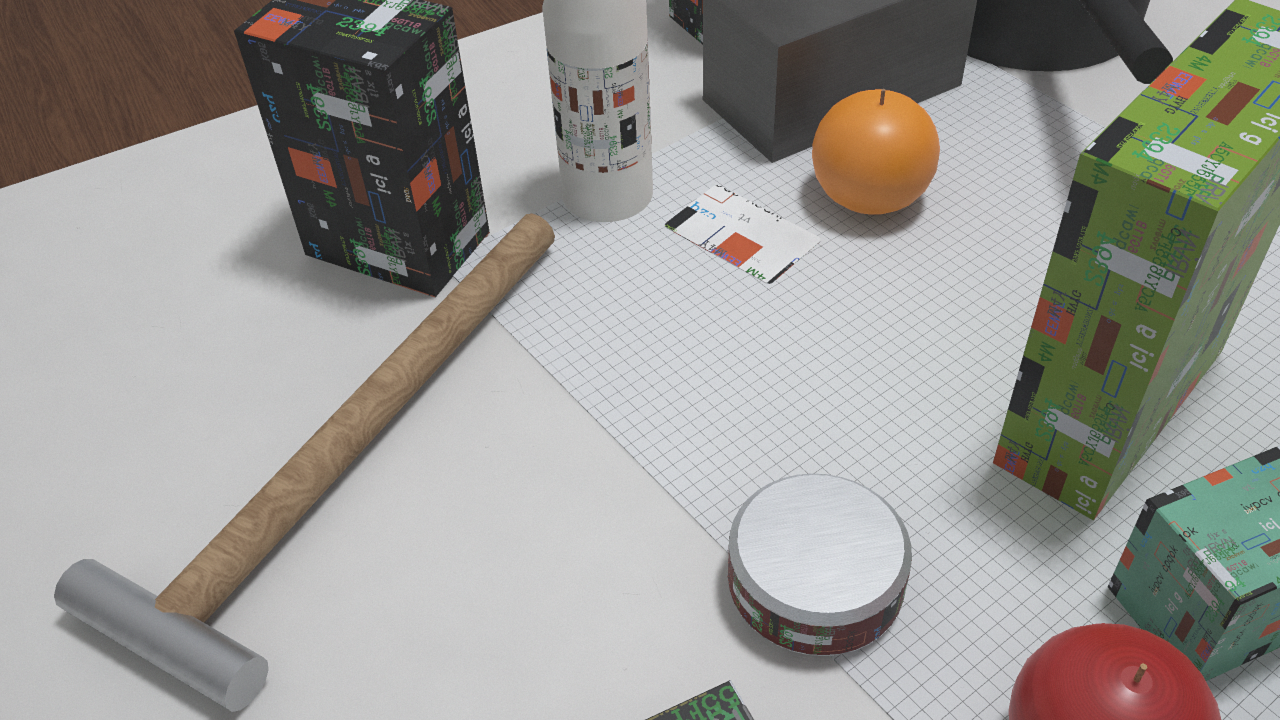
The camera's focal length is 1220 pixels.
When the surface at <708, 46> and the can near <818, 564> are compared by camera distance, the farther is the surface at <708, 46>.
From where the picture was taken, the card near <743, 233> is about 30.2 inches away.
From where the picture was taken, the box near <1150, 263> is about 19.6 inches away.
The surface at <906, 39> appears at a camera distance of 31.7 inches.
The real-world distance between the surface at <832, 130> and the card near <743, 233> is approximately 3.3 inches.
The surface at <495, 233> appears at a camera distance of 30.6 inches.
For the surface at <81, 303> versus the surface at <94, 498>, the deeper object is the surface at <81, 303>.
